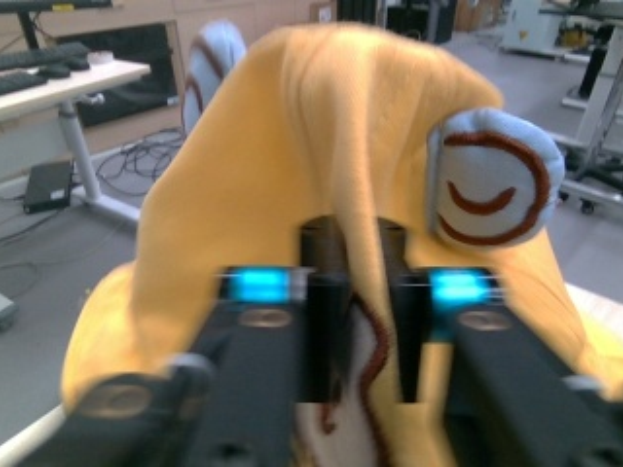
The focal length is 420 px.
### What depth would a depth sensor at the camera report for the spot at pixel <59, 261>? Reply in plain English.
Depth: 5.3 ft.

### What depth would a depth sensor at the camera report for the spot at pixel <195, 22>? Reply in plain English.
Depth: 8.5 ft.

### What depth would a depth sensor at the camera report for the spot at pixel <111, 232>? Reply in plain English.
Depth: 5.8 ft.

### What depth would a depth sensor at the camera report for the spot at pixel <0, 242>? Reply in plain English.
Depth: 5.6 ft.

